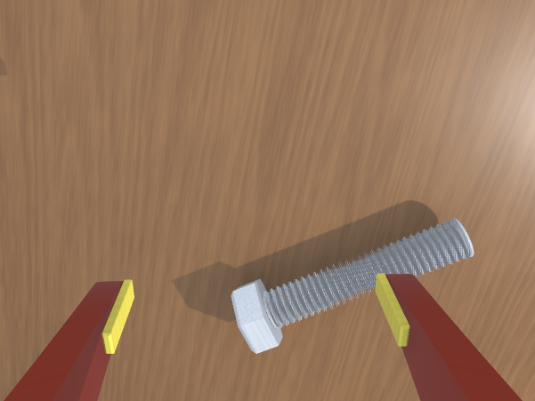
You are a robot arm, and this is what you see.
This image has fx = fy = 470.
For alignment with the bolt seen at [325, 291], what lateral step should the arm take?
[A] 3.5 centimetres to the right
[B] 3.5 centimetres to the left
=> [A] 3.5 centimetres to the right
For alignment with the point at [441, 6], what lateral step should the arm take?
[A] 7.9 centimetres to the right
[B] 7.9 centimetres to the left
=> [A] 7.9 centimetres to the right
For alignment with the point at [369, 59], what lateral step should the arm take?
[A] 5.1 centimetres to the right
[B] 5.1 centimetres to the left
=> [A] 5.1 centimetres to the right
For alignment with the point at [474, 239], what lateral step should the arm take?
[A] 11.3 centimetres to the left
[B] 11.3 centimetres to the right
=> [B] 11.3 centimetres to the right
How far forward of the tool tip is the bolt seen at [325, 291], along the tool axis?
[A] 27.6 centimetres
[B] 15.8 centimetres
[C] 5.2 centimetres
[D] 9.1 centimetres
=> [D] 9.1 centimetres
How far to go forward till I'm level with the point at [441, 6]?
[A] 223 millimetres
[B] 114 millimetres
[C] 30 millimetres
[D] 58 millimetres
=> [B] 114 millimetres
